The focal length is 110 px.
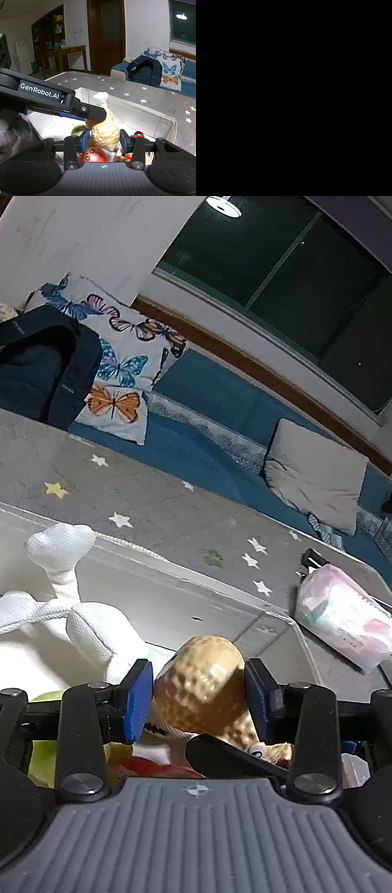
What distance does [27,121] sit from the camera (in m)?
0.217

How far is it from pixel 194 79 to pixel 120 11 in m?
1.787

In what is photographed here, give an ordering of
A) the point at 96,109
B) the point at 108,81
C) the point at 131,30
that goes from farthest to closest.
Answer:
the point at 131,30 → the point at 108,81 → the point at 96,109

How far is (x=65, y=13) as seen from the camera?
2200 mm

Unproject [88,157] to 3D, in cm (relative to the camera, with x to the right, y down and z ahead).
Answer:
(-1.5, 9.0, 15.2)

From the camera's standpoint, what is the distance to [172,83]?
1148 mm

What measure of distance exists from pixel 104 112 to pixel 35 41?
475.9cm

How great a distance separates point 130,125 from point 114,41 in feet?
7.122

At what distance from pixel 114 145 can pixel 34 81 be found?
10.9 cm

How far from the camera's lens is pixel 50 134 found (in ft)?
0.863

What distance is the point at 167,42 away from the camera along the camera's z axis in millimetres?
1371

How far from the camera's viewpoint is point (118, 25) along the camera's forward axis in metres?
1.862

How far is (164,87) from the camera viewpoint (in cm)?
117.0

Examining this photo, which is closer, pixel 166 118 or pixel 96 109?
pixel 96 109

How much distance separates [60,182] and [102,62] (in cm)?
264.2

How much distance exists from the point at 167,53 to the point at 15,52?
14.719ft

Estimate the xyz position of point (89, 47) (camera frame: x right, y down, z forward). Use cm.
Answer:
(-21.1, -110.8, 230.2)

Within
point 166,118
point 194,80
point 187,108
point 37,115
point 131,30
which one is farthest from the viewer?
point 131,30

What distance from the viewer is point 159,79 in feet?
3.536

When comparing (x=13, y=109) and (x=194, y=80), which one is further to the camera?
(x=194, y=80)

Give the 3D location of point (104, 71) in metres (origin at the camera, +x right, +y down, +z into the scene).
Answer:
(0.151, -0.590, 2.496)

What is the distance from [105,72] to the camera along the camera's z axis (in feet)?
8.174

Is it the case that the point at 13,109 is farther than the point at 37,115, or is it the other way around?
the point at 37,115
